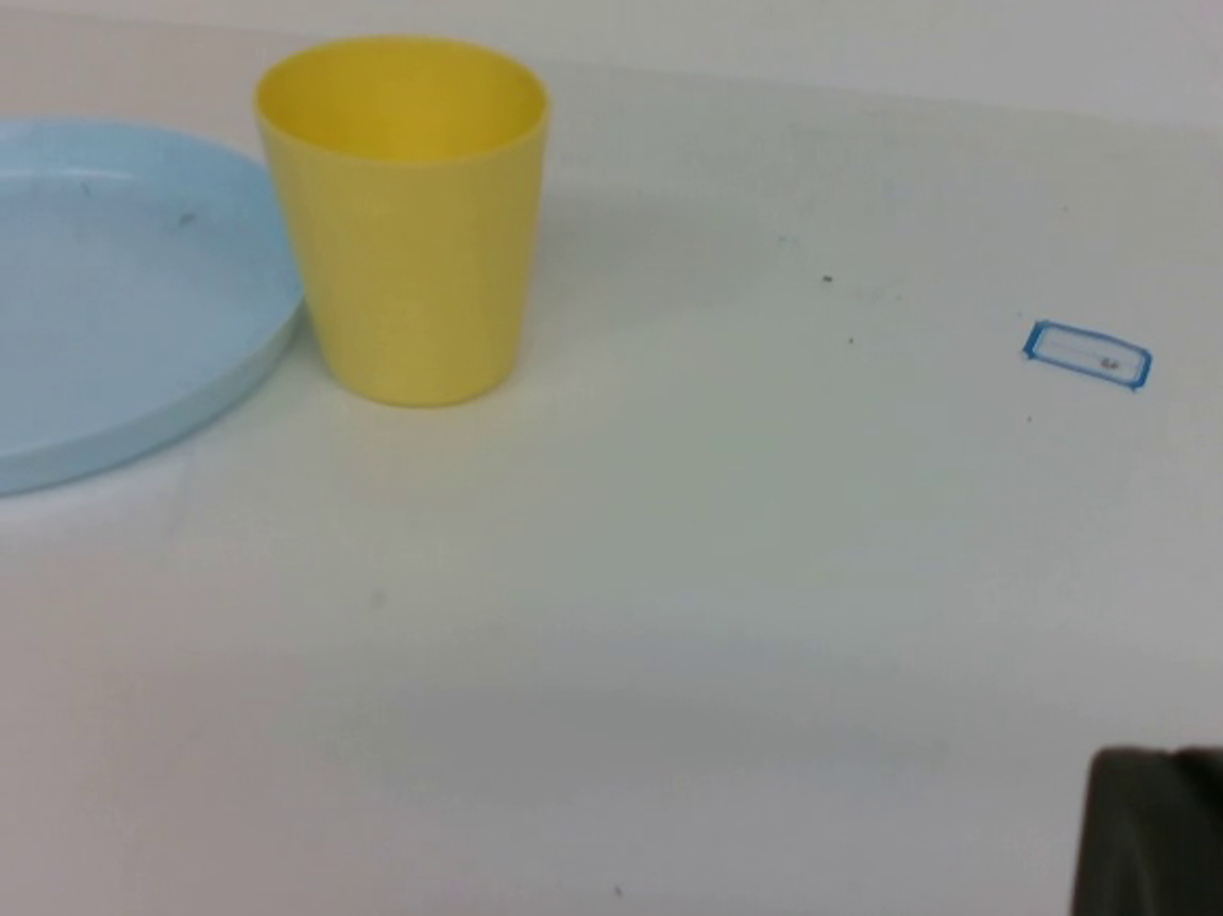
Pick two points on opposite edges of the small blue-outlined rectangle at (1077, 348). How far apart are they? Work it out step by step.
Actual size: about 3.8 cm
Opposite edges: (1030, 334), (1148, 370)
Apparent size = sqrt((1148 - 1030)^2 + (370 - 334)^2) = 123 px
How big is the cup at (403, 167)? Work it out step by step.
Actual size: about 10.7 cm
Opposite edges: (403, 37), (403, 405)
Apparent size = 405 - 37 = 368 px
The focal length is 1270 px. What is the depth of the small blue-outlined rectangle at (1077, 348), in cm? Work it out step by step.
Depth = focal length * actual size / apparent size = 1270 * 3.8 / 123 = 39.2 cm
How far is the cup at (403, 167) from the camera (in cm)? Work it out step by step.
Depth = focal length * actual size / apparent size = 1270 * 10.7 / 368 = 36.9 cm
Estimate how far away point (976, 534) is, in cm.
35.4
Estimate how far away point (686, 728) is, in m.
0.299
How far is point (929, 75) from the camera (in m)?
0.547
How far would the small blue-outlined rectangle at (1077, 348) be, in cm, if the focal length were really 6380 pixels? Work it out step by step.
Depth = focal length * actual size / apparent size = 6380 * 3.8 / 123 = 197.1 cm
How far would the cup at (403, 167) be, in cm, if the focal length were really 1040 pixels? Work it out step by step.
Depth = focal length * actual size / apparent size = 1040 * 10.7 / 368 = 30.2 cm
